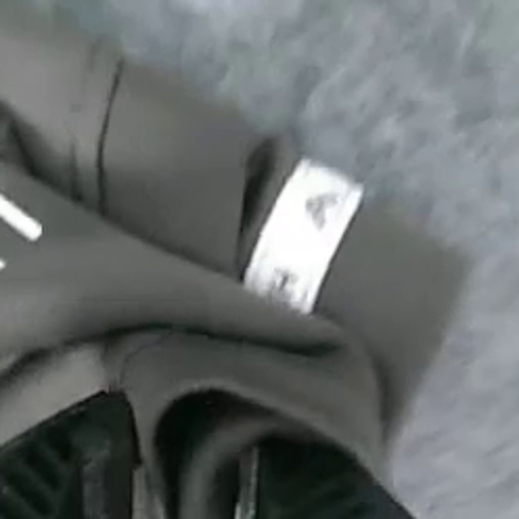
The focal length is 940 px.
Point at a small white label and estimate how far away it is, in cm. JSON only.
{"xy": [317, 204], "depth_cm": 13.5}
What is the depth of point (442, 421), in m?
0.163
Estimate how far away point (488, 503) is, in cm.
17.0
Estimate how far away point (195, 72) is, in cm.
13.8
